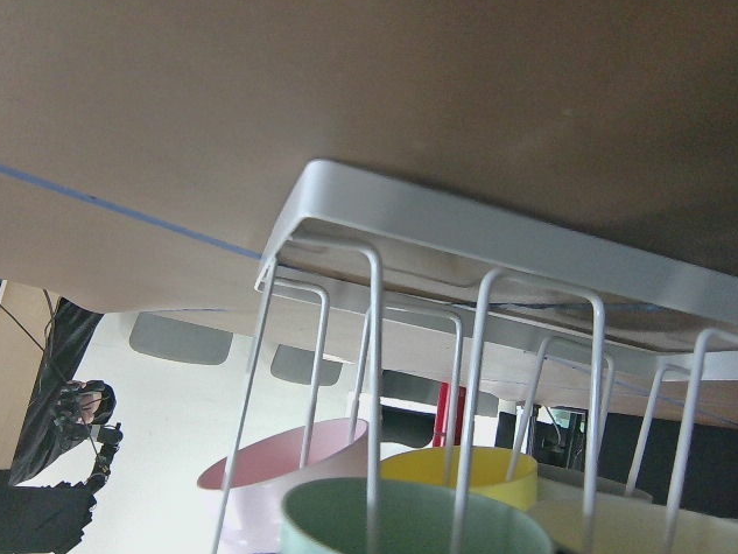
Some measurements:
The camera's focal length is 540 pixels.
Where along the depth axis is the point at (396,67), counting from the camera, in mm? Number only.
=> 88
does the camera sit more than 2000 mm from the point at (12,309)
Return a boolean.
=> false
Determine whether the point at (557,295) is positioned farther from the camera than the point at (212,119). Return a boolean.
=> true
